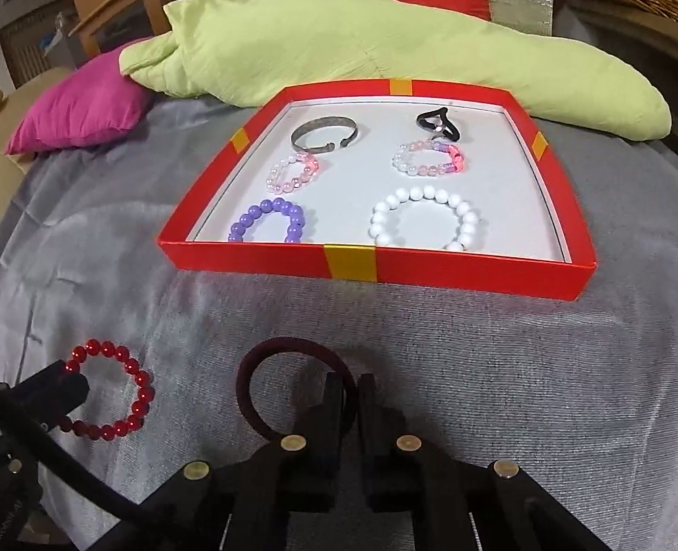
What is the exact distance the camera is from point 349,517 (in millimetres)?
100

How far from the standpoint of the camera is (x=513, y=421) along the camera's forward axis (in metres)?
0.11

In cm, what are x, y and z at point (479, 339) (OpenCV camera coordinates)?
(6.8, 3.0, 13.8)

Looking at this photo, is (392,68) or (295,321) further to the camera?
(392,68)

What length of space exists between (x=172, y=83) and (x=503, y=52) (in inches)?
18.82

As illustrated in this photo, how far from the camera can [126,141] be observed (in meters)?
0.48

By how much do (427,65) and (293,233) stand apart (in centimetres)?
28.0

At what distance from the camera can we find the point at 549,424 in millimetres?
106

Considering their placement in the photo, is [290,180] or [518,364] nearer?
[518,364]

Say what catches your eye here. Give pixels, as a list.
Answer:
- dark maroon ring bracelet [259,364]

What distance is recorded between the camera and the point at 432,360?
136 millimetres

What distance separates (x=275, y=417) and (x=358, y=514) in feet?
0.19

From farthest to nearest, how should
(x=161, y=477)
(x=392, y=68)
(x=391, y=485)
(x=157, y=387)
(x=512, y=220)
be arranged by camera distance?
1. (x=392, y=68)
2. (x=512, y=220)
3. (x=157, y=387)
4. (x=161, y=477)
5. (x=391, y=485)

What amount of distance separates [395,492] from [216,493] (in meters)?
0.04

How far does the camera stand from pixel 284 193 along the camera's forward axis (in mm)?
231

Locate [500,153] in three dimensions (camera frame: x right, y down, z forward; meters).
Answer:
(0.138, -0.108, 0.230)

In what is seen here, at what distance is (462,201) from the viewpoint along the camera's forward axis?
0.18 metres

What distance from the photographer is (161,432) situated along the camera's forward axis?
0.438ft
